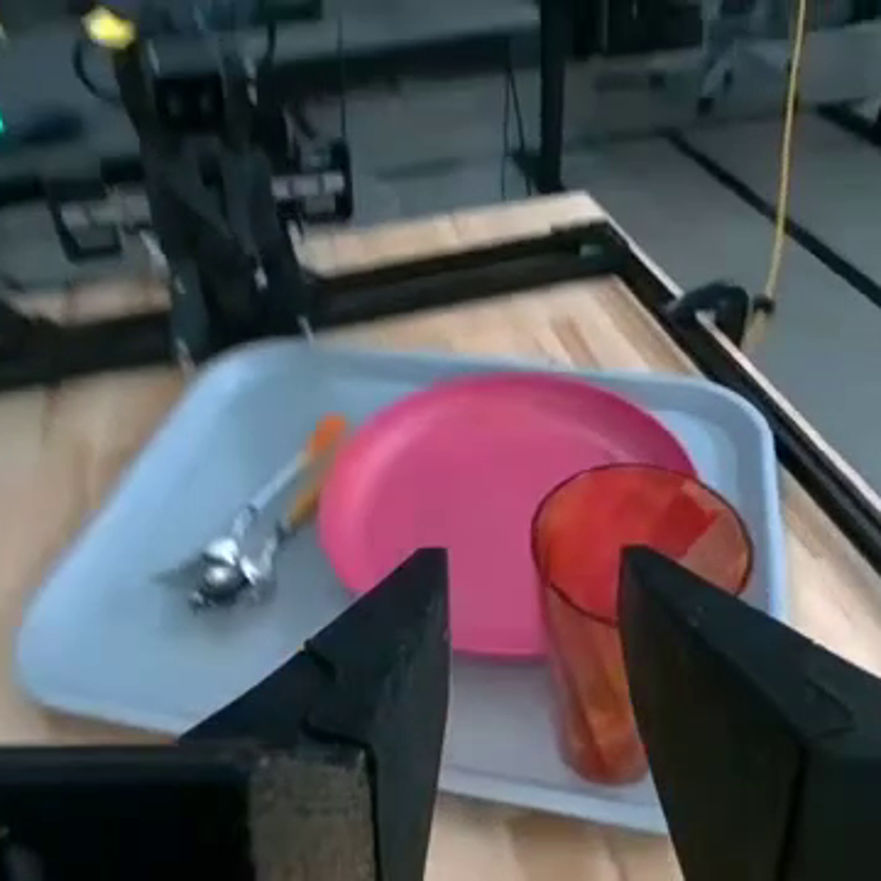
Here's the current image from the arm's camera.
Projected onto the approach axis, the distance from the fingertips to the cup at (586, 652) comes to 18.4 centimeters.
To line the gripper up with the cup at (586, 652), it should move 4.0 centimeters right and 14.2 centimeters down.
